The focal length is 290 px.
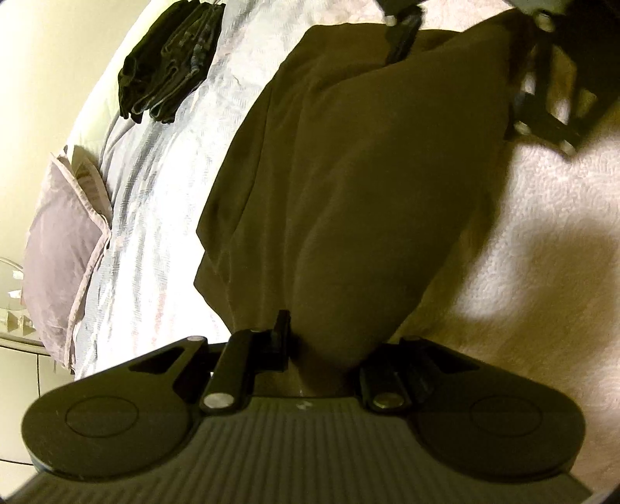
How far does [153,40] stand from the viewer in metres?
0.39

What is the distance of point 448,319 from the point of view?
0.442ft

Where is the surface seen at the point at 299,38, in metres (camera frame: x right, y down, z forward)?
(-0.009, -0.247, 0.258)

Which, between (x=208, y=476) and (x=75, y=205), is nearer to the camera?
(x=208, y=476)

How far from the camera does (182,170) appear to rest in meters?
0.37

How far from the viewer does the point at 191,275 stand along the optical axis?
0.30m

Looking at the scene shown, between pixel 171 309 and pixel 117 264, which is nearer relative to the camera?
pixel 171 309

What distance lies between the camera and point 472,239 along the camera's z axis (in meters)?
0.13

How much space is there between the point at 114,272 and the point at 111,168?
352 millimetres

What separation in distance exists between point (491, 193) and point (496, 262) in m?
0.04

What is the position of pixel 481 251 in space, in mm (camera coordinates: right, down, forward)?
(89, -2, 129)

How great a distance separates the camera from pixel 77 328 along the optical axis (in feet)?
1.99

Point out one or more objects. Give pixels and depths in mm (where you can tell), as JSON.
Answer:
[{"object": "pink blanket", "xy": [543, 240], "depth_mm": 107}, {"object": "pale bedcover", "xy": [167, 186], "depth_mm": 395}, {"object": "dark brown garment", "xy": [349, 175]}, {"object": "mauve pillow", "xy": [66, 248], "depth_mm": 534}]

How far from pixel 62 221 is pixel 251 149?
672 mm

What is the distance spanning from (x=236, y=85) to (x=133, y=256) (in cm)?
33.4

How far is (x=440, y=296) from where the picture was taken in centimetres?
14.0

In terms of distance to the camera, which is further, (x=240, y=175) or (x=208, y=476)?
(x=240, y=175)

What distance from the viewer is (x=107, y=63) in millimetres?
609
